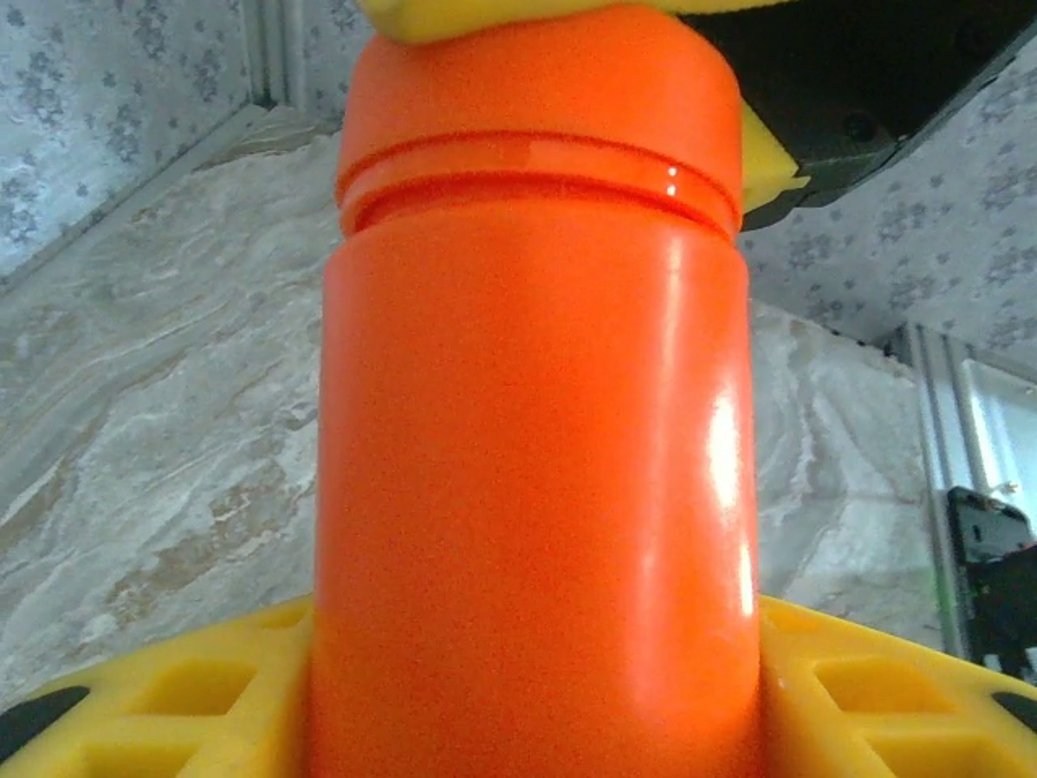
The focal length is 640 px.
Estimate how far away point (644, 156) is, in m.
0.063
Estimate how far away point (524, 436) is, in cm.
5.7
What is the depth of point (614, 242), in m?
0.059
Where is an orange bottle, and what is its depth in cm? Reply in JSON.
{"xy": [538, 522], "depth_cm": 5.6}
